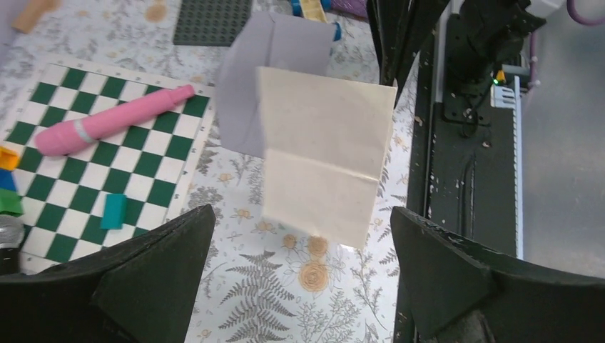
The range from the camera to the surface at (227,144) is 0.469 metres.
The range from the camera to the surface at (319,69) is 0.463 metres.
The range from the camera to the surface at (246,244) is 0.429 metres.
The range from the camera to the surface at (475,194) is 0.435 metres.
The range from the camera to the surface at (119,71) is 0.514 metres.
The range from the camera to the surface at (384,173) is 0.451 metres.
